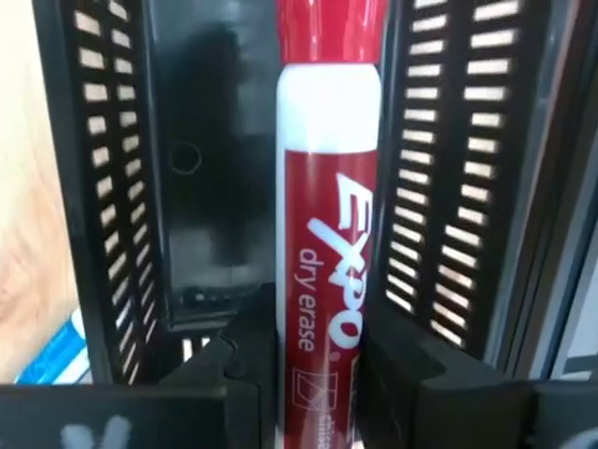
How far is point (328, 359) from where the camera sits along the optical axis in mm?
73

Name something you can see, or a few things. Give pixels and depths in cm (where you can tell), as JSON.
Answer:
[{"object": "red marker", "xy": [329, 187], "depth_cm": 6.4}, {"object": "black mesh basket", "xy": [106, 187]}]

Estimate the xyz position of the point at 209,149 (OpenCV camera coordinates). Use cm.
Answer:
(-3.0, -2.5, 13.4)

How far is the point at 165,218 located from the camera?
13.6 cm

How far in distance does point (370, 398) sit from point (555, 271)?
13.9 cm

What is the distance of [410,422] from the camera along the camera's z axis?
63 mm

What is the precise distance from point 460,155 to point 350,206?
0.074 meters

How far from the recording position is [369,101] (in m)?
0.062

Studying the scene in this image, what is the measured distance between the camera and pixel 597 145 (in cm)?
16.5

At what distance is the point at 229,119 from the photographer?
133 millimetres

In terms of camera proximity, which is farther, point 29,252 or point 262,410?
point 29,252

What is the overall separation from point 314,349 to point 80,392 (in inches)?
1.75

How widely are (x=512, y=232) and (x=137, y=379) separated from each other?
0.111m

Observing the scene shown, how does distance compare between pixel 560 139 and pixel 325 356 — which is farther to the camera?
pixel 560 139

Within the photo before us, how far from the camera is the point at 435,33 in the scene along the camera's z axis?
127mm

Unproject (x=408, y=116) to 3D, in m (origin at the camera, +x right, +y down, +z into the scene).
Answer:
(0.037, -0.037, 0.141)

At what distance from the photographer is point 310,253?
0.068 m

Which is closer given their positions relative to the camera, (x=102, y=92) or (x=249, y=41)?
(x=102, y=92)
